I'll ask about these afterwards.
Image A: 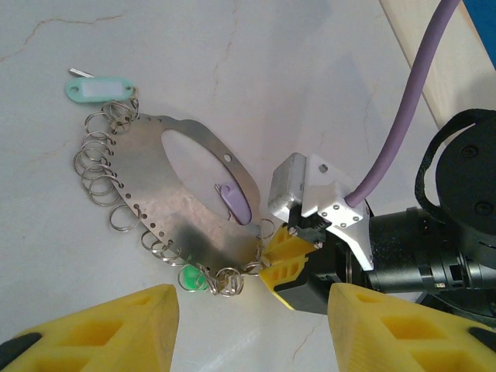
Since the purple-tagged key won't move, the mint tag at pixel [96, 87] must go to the right in the image to meet it.
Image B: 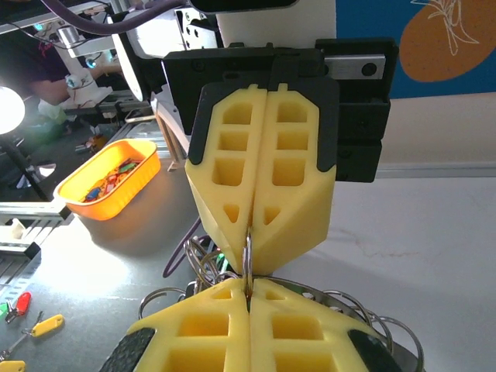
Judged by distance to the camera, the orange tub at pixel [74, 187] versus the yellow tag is farther.
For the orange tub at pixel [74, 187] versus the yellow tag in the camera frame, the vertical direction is up.
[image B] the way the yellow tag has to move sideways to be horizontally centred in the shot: right.
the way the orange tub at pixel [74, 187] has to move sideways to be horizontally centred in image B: right.
